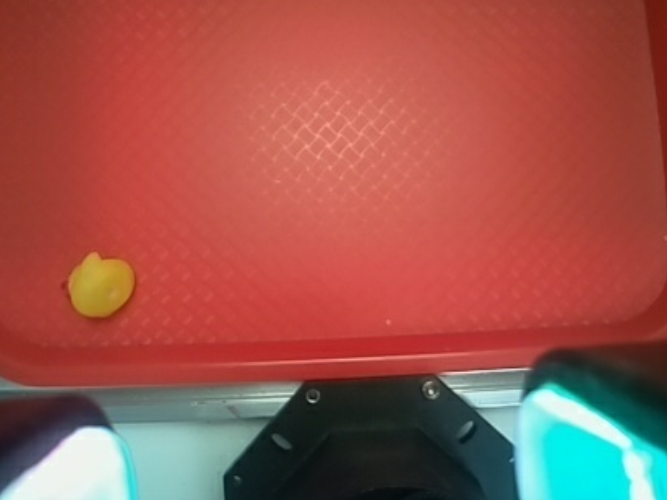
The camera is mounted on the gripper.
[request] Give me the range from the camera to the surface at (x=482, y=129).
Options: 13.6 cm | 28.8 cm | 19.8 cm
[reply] 28.8 cm
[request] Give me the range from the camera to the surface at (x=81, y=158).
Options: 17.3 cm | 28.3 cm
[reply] 28.3 cm
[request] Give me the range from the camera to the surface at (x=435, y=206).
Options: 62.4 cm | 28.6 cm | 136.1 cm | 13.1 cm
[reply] 28.6 cm
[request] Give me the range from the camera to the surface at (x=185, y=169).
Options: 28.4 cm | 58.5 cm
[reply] 28.4 cm
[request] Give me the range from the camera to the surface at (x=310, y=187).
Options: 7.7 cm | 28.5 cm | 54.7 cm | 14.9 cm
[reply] 28.5 cm
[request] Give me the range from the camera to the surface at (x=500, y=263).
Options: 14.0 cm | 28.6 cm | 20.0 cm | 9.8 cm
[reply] 28.6 cm
